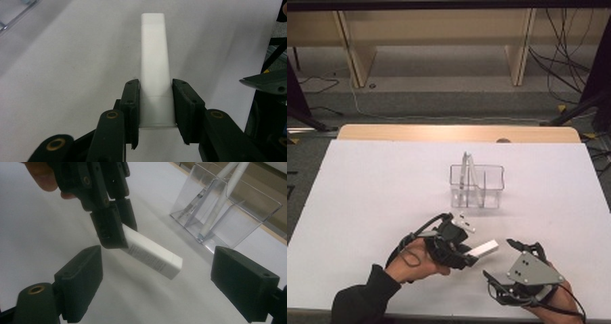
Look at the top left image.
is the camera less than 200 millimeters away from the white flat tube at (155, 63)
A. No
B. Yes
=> B
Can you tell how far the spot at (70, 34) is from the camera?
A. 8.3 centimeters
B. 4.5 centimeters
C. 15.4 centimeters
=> C
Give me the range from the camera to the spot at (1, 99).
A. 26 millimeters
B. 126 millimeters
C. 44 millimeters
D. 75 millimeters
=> B
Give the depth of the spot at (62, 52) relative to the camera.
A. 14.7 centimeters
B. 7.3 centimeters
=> A
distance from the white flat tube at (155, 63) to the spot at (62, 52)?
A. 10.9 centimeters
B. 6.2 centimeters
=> A
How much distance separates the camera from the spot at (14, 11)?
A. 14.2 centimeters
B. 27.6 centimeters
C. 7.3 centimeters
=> A
